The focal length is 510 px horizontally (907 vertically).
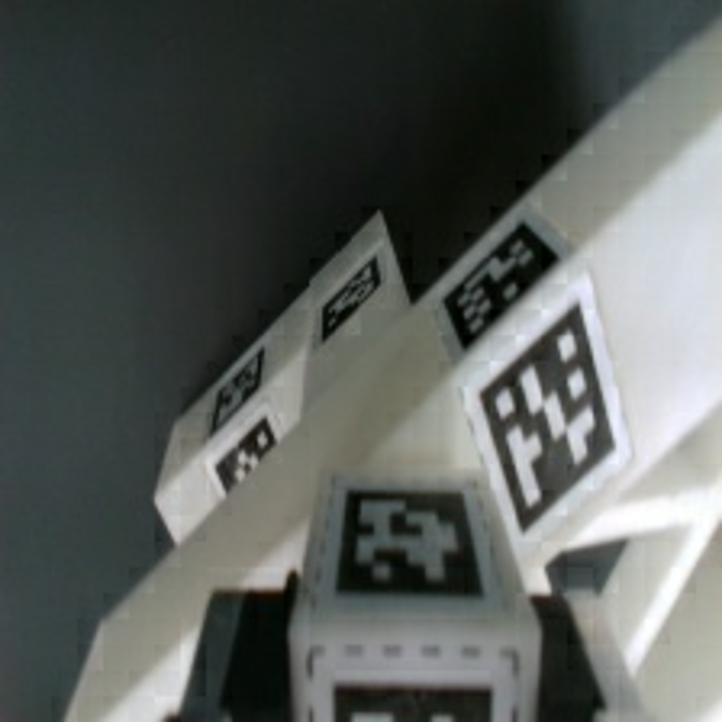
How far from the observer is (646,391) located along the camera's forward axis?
9.7 cm

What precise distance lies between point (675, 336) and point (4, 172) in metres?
0.202

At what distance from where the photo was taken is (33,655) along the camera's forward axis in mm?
213

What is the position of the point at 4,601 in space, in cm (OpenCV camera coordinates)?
(-14.8, 5.6, 20.7)

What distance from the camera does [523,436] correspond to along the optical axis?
3.81 inches

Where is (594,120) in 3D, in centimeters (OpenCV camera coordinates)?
(8.3, -4.8, 18.6)

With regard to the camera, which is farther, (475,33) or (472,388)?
(475,33)

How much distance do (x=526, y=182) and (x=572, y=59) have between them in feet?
0.091

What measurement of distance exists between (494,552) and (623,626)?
69 mm

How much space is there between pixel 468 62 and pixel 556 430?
0.106 metres

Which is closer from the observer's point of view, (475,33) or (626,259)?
(626,259)

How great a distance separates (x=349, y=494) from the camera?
0.265 feet

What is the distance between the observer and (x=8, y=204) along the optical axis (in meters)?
0.178

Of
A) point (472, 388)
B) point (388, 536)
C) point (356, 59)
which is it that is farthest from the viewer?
point (356, 59)

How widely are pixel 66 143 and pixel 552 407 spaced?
166mm

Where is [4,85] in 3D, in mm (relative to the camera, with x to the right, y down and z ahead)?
(-121, -51, 170)

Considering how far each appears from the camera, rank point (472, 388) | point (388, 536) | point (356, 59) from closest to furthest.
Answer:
1. point (388, 536)
2. point (472, 388)
3. point (356, 59)

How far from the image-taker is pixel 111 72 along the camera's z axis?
0.172 meters

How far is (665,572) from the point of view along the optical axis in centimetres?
11.7

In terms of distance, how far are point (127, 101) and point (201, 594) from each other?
11.2 centimetres

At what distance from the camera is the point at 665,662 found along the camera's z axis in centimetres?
11.9

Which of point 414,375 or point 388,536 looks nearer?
point 388,536

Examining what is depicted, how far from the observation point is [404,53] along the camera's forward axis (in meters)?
0.177
